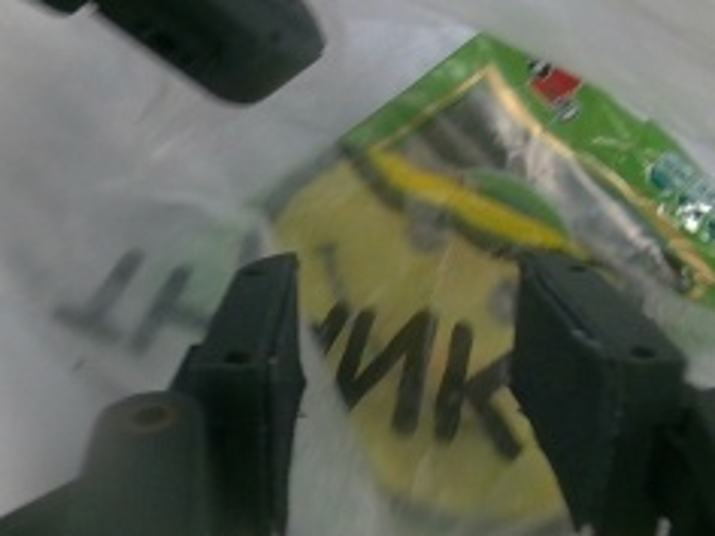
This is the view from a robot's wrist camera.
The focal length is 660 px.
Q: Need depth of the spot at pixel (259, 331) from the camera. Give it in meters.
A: 0.08 meters
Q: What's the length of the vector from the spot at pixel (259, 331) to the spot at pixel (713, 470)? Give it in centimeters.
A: 5 centimeters
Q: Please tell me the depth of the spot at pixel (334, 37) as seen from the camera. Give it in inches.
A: 9 inches
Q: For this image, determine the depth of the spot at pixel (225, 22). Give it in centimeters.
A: 14 centimeters
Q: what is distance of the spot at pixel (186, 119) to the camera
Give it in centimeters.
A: 24 centimeters
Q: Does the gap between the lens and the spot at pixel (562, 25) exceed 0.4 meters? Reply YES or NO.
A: NO
